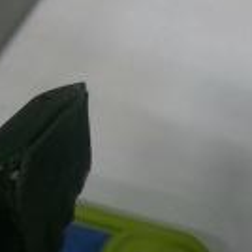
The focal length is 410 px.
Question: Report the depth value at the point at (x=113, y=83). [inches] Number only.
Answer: 7.8

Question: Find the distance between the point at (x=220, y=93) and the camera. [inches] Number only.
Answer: 7.5

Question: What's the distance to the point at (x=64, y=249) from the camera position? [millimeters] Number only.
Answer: 160

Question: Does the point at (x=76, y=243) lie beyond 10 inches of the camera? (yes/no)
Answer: no

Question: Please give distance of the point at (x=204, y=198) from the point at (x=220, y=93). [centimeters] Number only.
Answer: 5.1

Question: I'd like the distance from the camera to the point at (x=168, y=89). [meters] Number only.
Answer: 0.195

